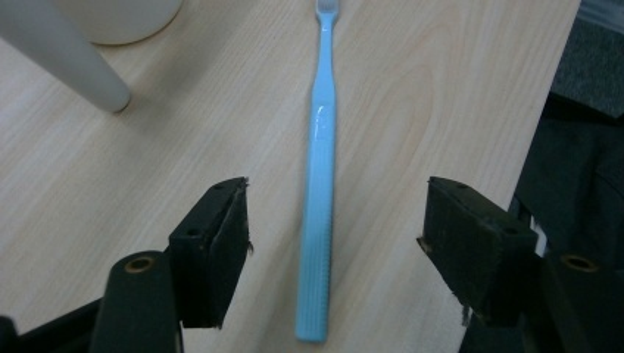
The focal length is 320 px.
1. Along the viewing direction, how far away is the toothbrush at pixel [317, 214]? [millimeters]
139 mm, roughly.
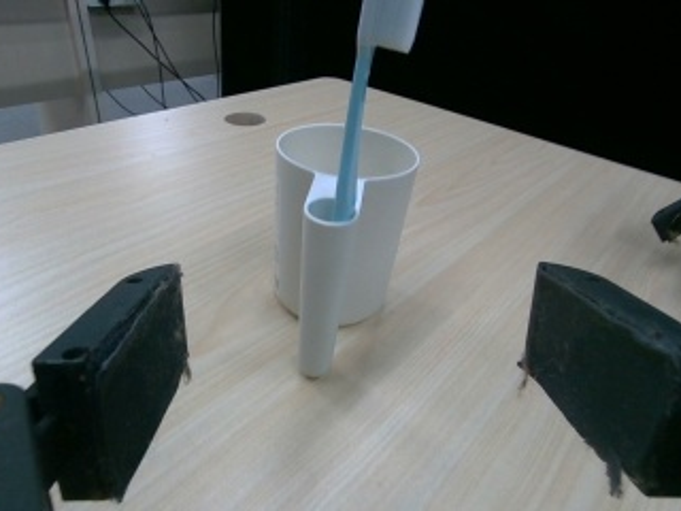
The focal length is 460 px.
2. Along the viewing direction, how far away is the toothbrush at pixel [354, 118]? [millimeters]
161 mm, roughly.
